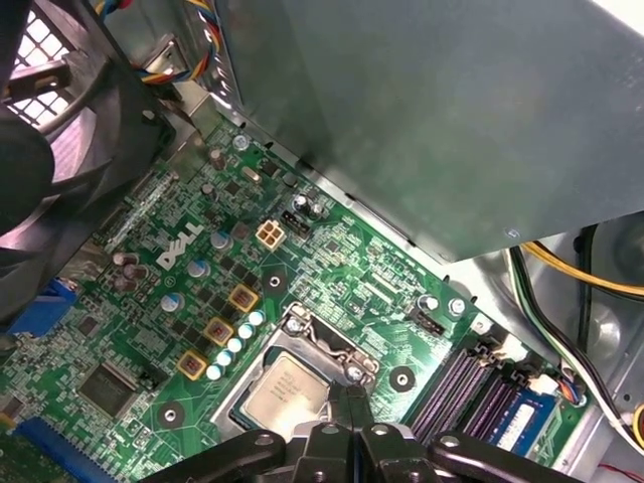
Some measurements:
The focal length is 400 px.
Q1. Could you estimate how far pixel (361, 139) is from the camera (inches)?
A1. 6 inches

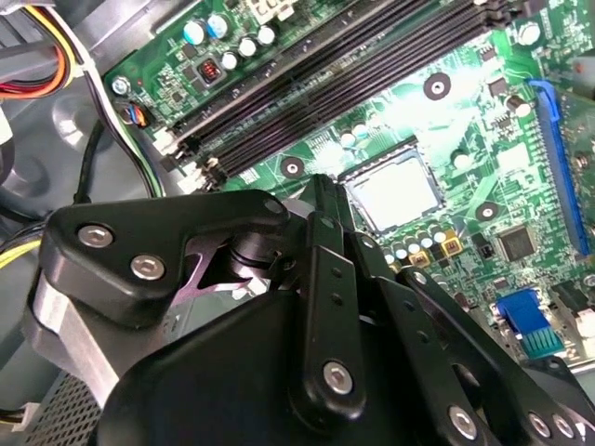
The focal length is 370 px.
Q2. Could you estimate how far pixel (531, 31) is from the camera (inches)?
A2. 6 inches

